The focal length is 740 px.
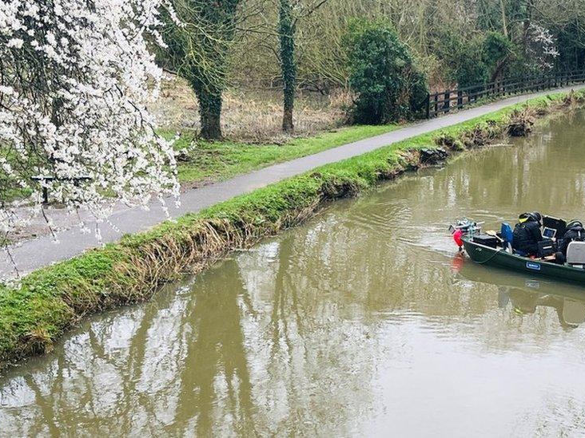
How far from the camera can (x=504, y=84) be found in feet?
114

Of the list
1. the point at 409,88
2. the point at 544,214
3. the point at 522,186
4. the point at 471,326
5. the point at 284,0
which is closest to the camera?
the point at 471,326

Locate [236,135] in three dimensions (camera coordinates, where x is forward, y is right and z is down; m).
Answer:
(20.06, -1.52, -2.30)

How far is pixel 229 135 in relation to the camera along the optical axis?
20.0m

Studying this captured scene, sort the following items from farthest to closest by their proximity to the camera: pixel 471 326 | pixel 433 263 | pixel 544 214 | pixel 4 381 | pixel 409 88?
pixel 409 88, pixel 544 214, pixel 433 263, pixel 471 326, pixel 4 381

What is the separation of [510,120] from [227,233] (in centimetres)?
1767

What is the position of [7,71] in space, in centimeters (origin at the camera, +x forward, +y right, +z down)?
(567, -224, -116)

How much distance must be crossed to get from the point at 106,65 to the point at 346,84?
69.0ft

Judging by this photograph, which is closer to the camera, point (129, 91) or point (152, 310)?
point (129, 91)

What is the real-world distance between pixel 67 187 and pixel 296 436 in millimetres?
3130

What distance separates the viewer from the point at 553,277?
11.4 m

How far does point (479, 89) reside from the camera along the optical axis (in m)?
31.9

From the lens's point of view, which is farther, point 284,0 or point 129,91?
point 284,0

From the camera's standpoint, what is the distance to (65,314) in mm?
8831

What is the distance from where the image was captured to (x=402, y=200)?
16348 mm

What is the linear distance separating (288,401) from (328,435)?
692 millimetres

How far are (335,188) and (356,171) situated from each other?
1.18 meters

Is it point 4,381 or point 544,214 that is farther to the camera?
point 544,214

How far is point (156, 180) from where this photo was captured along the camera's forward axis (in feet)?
24.3

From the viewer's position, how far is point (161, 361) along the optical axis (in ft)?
27.5

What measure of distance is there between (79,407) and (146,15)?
403cm

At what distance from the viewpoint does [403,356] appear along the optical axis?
28.3 feet

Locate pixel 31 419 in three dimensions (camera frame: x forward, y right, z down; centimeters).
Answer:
(703, -253, 195)
